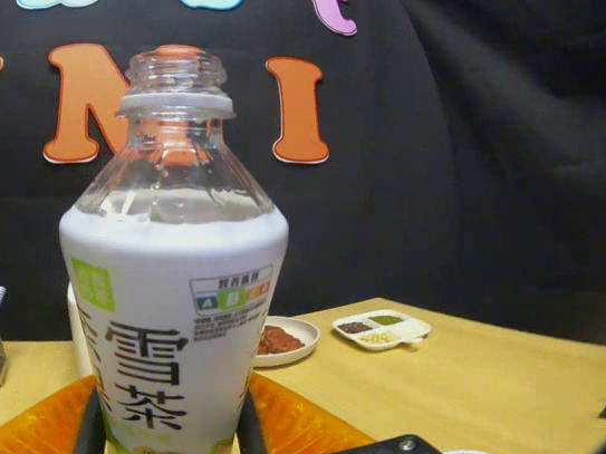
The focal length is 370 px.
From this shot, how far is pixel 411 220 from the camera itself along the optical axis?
1095 mm

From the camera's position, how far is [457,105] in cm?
124.7

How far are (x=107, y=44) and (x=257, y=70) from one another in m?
0.368

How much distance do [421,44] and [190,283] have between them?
1531 millimetres

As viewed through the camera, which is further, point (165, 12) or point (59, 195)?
point (165, 12)

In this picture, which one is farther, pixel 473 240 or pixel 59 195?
pixel 473 240

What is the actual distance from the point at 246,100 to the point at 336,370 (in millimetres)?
675

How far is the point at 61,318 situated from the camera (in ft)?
1.939

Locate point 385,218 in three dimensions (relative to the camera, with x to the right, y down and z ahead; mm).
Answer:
(241, -27, 1037)

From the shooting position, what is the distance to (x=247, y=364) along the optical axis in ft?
0.326

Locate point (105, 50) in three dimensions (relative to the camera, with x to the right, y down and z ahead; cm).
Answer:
(-39.7, -45.5, 63.0)

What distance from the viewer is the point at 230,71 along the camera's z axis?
2.593 ft

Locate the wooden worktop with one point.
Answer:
(473,385)

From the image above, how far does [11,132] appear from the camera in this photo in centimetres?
53.3

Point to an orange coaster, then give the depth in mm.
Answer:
(307,423), 105 mm

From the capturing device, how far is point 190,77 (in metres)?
0.080

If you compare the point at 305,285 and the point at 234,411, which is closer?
the point at 234,411

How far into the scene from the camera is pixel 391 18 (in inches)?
45.83

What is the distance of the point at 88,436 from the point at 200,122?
0.112m
